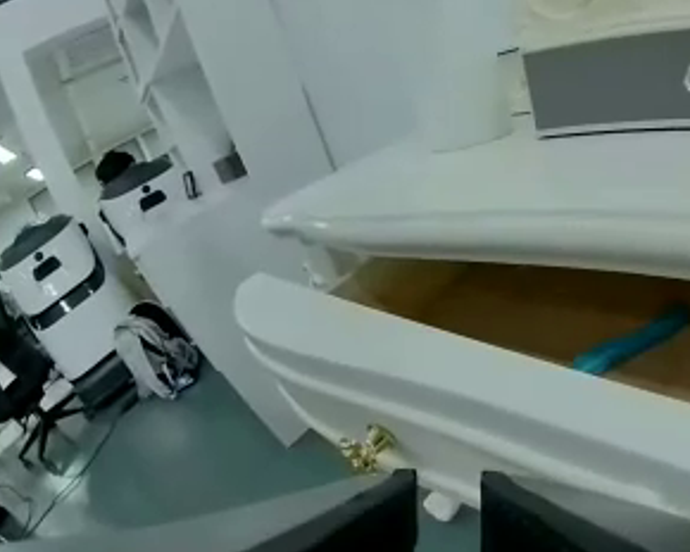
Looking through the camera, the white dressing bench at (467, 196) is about 20.2 cm away.
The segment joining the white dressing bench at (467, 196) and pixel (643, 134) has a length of 13.6 cm.
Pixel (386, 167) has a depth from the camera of 36.9 cm.
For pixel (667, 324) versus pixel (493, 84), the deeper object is pixel (493, 84).
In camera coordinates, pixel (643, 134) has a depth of 18.0 cm.
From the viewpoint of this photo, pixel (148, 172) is 219.0 cm away.
